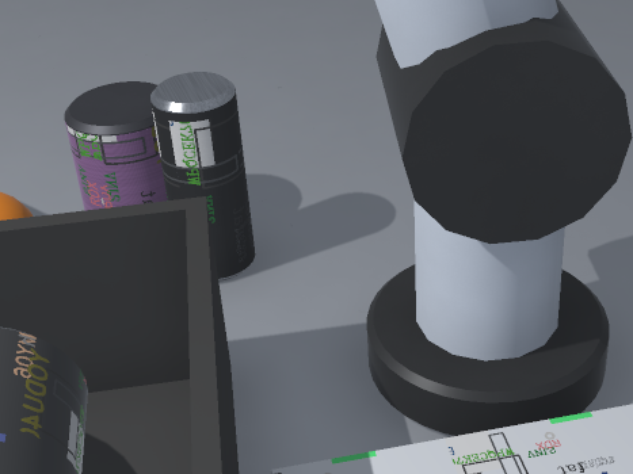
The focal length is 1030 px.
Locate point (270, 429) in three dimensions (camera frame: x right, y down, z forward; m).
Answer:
(-0.026, 0.108, 0.578)

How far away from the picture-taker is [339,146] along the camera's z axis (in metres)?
0.844

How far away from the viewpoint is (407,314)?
0.599 m

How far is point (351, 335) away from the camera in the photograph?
64.2cm

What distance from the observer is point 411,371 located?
21.96 inches

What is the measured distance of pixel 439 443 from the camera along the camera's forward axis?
51.0cm

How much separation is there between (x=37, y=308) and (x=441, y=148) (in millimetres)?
249

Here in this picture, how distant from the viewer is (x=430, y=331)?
573mm

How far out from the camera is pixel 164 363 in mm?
605

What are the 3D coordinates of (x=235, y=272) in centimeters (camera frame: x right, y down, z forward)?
(-5.4, 2.4, 69.5)

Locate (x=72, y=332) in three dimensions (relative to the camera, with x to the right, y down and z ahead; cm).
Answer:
(-13.7, 5.4, 58.5)

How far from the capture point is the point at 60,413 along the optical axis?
16.47 inches

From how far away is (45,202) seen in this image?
801mm
